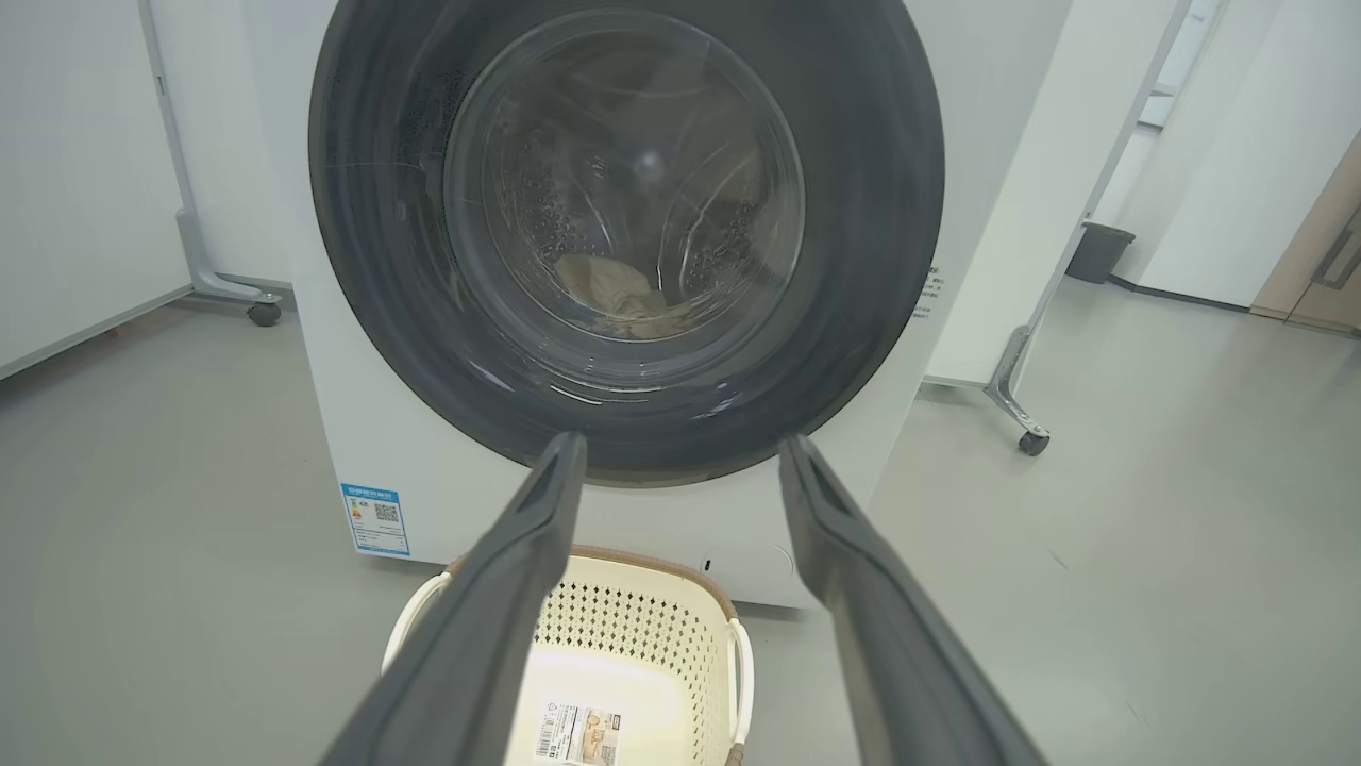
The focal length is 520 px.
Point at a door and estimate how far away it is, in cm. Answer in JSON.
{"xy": [351, 214], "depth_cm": 40.2}
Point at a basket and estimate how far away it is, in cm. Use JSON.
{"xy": [638, 628], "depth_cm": 56.6}
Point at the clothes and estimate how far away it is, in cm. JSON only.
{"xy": [611, 287], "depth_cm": 49.6}
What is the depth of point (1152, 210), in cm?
293.0
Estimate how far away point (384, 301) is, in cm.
43.4
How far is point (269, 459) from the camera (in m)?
0.80
